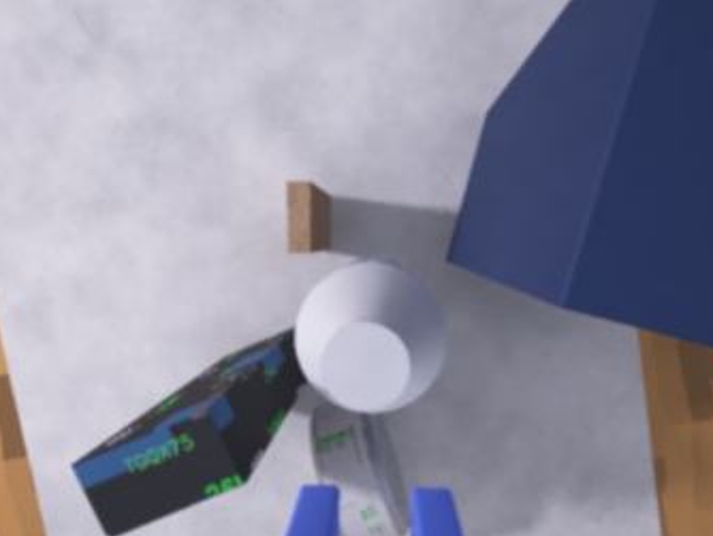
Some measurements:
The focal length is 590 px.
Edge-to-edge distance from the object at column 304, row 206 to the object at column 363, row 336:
0.6 inches
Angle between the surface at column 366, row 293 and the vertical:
28°
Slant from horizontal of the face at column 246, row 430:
90°
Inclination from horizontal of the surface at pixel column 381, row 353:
0°
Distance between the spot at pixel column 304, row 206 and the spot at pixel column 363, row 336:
4.2 inches
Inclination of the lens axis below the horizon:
86°
